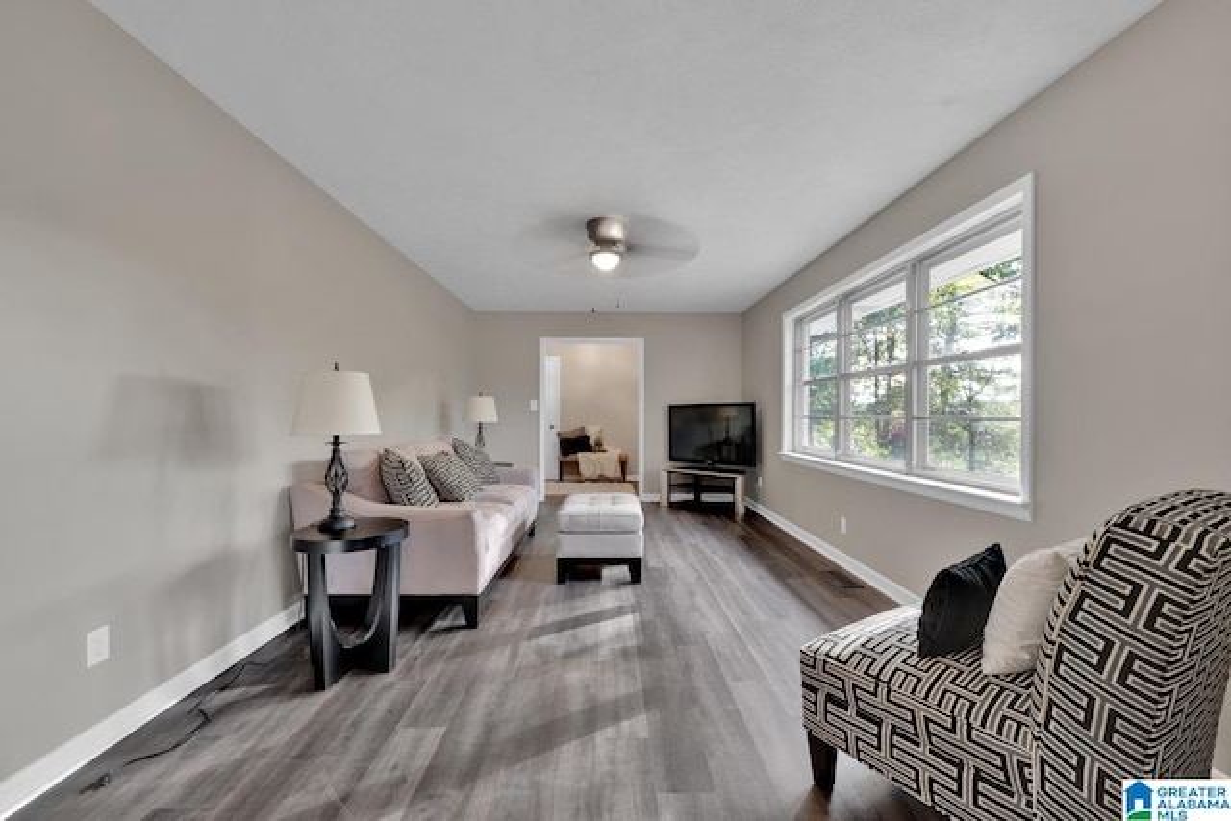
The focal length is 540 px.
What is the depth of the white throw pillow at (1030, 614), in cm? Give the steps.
Edge pixels: (1086, 538), (984, 673)
Actual span ≈ 40.8 cm
Apparent span = √((1086 − 984)² + (673 − 538)²) = 169 px
Depth = focal length × actual span ÷ apparent span = 540 × 40.8 ÷ 169 = 130.4 cm
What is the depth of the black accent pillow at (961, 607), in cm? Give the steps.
Edge pixels: (992, 543), (952, 654)
Actual span ≈ 32.2 cm
Apparent span = √((992 − 952)² + (654 − 543)²) = 118 px
Depth = focal length × actual span ÷ apparent span = 540 × 32.2 ÷ 118 = 147.4 cm
